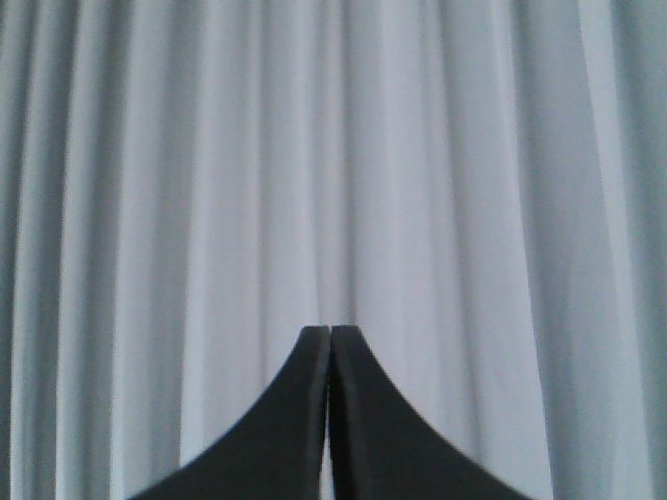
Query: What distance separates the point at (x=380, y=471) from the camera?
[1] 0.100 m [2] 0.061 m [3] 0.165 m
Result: 2
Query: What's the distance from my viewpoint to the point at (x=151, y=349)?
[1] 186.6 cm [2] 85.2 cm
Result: 2
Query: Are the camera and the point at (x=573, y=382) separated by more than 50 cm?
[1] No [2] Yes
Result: 2
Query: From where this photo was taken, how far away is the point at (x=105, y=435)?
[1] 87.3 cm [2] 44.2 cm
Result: 1
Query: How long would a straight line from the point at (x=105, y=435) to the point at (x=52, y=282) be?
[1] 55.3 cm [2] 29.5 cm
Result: 2
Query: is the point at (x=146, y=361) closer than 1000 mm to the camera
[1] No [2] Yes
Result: 2
